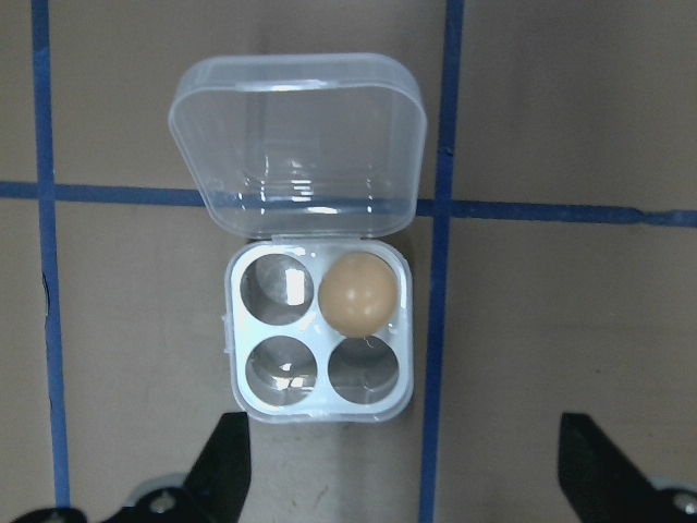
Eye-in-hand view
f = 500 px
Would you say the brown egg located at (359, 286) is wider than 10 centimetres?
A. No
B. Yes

A. No

